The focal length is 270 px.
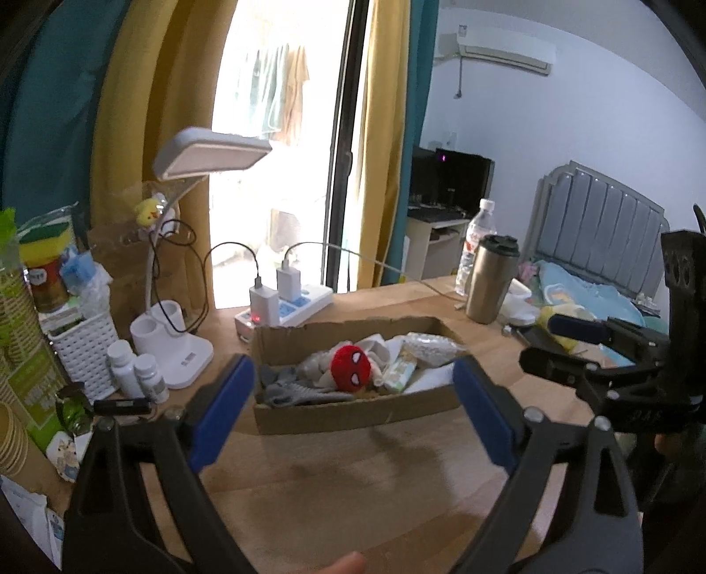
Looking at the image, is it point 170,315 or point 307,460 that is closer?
point 307,460

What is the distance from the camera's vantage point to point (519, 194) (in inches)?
69.46

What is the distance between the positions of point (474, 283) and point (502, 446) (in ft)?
1.51

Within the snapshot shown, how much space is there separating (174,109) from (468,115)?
215.4 cm

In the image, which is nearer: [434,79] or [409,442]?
[409,442]

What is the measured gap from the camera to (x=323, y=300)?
1.642ft

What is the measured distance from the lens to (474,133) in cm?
175.2

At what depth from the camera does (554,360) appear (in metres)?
0.12

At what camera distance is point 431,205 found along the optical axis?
1744mm

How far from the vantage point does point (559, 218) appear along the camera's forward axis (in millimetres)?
1620

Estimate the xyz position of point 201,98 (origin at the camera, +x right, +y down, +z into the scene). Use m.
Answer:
(-0.267, -0.336, 0.343)

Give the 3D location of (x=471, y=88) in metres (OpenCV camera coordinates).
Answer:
(0.984, -1.613, 1.610)

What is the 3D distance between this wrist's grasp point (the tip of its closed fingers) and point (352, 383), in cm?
15.5

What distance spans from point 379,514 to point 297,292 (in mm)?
369

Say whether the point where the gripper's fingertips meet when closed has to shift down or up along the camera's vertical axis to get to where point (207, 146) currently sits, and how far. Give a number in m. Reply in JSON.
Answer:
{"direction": "up", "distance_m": 0.134}

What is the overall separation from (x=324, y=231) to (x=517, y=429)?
136.7cm

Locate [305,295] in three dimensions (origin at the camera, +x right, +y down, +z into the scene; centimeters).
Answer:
(-8.2, 1.8, 49.1)

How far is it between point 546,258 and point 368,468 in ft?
7.31

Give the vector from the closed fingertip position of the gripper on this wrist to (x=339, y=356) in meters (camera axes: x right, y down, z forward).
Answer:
(-0.011, 0.040, 0.149)

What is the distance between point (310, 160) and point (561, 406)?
1.66 meters

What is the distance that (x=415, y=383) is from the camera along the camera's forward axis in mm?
289

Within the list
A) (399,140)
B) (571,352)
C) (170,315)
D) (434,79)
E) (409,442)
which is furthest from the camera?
(434,79)

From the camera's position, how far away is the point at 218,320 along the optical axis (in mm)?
433

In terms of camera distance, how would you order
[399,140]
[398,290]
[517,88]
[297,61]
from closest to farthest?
1. [398,290]
2. [399,140]
3. [297,61]
4. [517,88]

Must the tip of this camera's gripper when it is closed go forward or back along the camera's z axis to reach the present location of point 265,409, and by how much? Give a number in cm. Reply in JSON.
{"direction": "forward", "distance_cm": 8.8}

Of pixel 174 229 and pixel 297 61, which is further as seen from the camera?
pixel 297 61

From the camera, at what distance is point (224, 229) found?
5.819 feet
